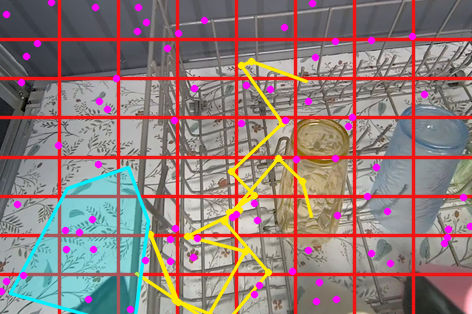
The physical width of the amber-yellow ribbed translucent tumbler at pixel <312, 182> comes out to 7 cm.
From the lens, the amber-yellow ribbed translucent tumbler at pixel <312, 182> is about 30 cm away.
